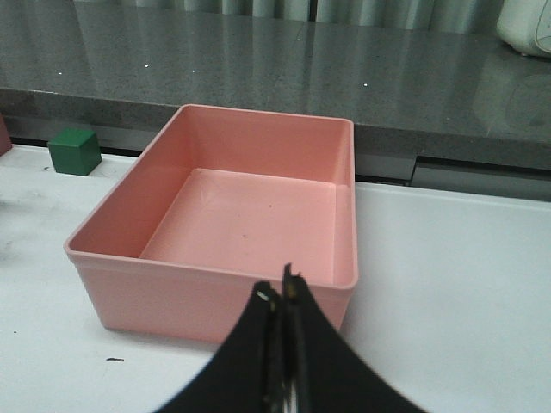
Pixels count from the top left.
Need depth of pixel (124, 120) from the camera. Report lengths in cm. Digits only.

63.7

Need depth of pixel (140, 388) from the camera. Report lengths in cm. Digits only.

35.6

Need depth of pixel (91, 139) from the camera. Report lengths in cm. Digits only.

62.4

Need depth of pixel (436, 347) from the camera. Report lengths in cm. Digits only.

40.3

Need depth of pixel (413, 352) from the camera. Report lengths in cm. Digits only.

39.6

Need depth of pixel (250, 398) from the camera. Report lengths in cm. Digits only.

6.5

